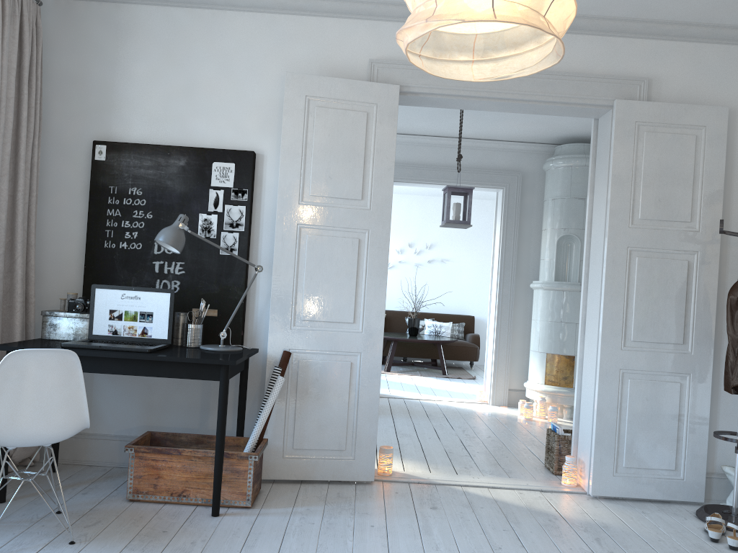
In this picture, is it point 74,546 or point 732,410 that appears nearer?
point 74,546

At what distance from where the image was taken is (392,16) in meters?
3.78

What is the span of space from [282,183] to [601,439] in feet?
7.77

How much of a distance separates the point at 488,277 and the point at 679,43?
7.13 meters

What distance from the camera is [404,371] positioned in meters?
9.19

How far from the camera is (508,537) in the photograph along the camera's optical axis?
3053mm

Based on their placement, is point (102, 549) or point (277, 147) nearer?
point (102, 549)

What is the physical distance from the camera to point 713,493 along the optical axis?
381cm

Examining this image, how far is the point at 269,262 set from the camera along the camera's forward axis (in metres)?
3.81

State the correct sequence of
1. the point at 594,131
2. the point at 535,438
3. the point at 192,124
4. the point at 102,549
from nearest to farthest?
the point at 102,549
the point at 192,124
the point at 594,131
the point at 535,438

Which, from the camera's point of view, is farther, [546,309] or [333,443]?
[546,309]

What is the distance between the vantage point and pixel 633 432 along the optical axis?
374 centimetres

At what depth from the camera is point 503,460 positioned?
4498 millimetres

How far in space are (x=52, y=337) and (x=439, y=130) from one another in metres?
4.35

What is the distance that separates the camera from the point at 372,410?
147 inches

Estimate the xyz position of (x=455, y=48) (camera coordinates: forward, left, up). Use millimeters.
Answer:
(1377, -186, 517)

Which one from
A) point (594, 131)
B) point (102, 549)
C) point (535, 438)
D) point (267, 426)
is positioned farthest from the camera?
point (535, 438)

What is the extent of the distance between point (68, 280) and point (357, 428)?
1922 mm

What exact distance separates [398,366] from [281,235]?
6472 mm

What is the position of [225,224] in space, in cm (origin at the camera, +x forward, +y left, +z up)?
(375, 84, 38)

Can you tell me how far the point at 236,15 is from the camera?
3.81m

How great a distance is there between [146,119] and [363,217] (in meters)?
1.42

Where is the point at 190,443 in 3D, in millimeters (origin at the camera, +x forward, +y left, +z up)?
(3496, 976, -848)
